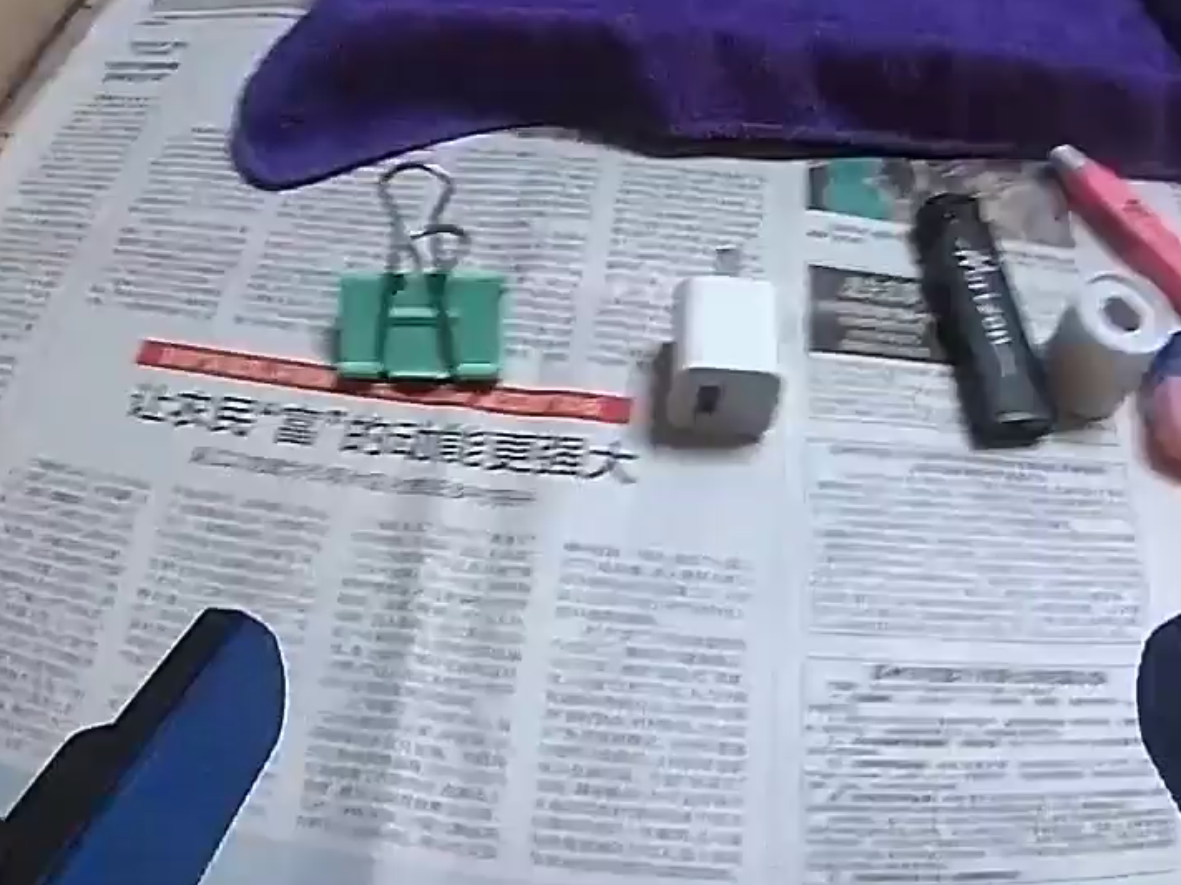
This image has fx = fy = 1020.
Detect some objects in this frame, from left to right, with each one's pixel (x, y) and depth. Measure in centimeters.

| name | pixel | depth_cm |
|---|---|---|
| green binder clip | [421, 319] | 24.5 |
| white power adapter | [723, 384] | 23.7 |
| black lighter | [997, 367] | 26.0 |
| white tape roll | [1098, 352] | 24.8 |

